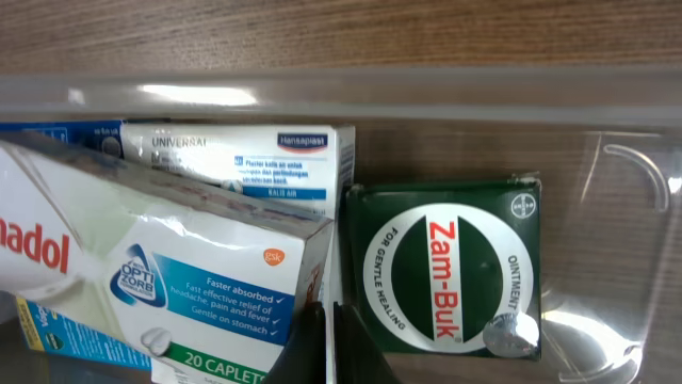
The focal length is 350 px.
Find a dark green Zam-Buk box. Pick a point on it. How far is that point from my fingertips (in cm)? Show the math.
Where the fingertips would meet: pixel (336, 318), depth ≈ 9.5 cm
Dark green Zam-Buk box: pixel (445, 236), depth ≈ 11.2 cm
Forward = object depth − fingertip depth = 11.2 − 9.5 = 1.7 cm
Right of the fingertips ≈ 3.5 cm
Down from the fingertips ≈ -2.0 cm
Distance = √(forward² + right² + down²) = √(1.7² + 3.5² + (-2.0)²) = 4.4 cm
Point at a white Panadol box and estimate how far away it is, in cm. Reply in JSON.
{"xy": [176, 261], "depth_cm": 9.6}
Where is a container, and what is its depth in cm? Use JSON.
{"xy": [579, 124], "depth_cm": 12.6}
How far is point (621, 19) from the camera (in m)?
0.12
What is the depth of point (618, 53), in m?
0.12
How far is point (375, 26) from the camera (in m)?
0.13
